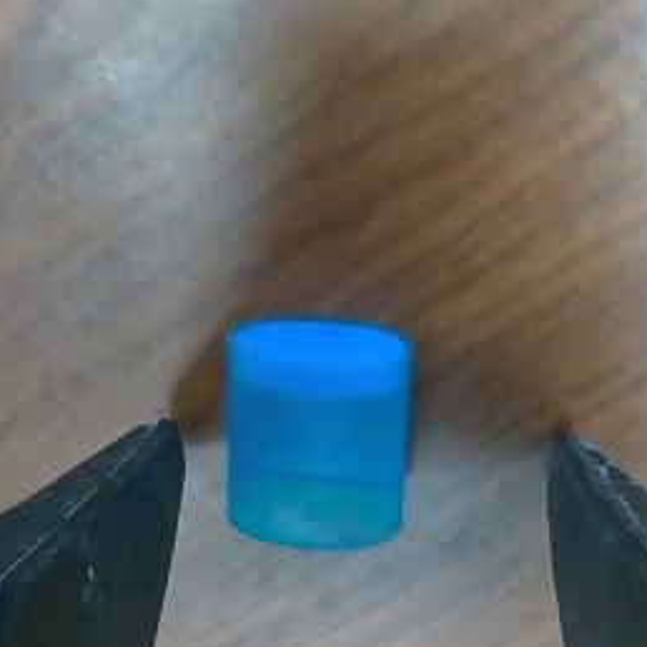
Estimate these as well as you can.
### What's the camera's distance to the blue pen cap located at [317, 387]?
5.4 in

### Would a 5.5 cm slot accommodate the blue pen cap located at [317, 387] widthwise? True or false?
true

